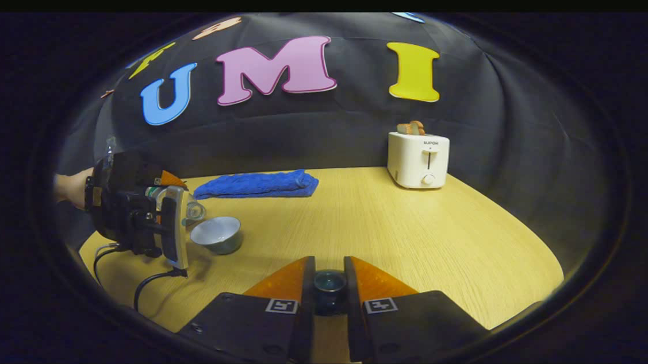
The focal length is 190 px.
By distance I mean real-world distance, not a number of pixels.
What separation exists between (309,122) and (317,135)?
0.060 m

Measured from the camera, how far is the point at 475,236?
0.741ft

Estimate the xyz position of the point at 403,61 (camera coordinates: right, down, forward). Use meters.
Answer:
(0.248, -0.443, 0.425)

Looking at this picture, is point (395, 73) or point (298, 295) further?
point (395, 73)

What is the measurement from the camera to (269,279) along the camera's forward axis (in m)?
0.097

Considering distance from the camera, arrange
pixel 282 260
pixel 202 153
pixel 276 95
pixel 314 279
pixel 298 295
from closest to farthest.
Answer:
pixel 298 295 < pixel 314 279 < pixel 282 260 < pixel 276 95 < pixel 202 153

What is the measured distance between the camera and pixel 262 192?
47.5cm

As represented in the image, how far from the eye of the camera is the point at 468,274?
157mm

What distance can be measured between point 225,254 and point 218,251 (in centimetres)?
1.9

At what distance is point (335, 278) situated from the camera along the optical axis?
109 millimetres

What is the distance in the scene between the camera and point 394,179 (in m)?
0.520

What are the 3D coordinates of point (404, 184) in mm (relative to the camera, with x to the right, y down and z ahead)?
(212, 6, 452)

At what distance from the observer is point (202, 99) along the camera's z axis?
47.7cm

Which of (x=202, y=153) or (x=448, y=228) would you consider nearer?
(x=448, y=228)

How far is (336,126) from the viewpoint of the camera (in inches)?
22.30

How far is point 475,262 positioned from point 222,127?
0.763 meters

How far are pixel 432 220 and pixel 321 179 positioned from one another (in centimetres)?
34.8

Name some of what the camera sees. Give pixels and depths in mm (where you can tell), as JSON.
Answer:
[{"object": "table", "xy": [397, 235], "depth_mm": 277}, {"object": "folded blue towel", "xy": [259, 183], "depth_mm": 504}, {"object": "black cable", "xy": [148, 280]}, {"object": "dark teacup lid", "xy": [330, 283], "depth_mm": 104}, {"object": "white toaster", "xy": [418, 159], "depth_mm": 402}]
